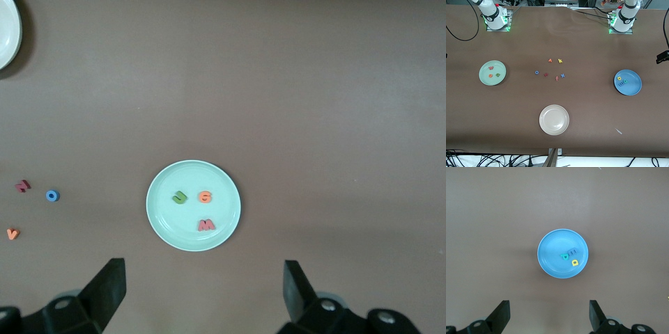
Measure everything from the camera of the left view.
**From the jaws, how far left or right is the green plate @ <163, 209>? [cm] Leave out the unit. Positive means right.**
-11.7

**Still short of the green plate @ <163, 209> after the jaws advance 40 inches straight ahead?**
nope

